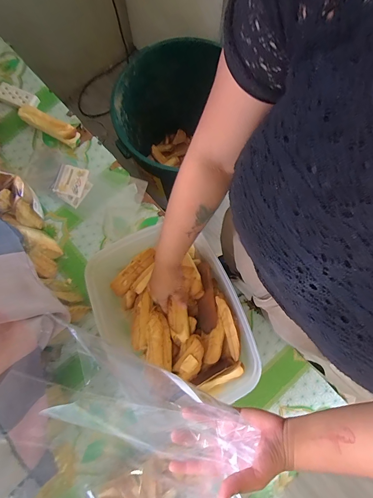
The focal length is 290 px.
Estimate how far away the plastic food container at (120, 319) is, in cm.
57.8
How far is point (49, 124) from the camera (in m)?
0.683
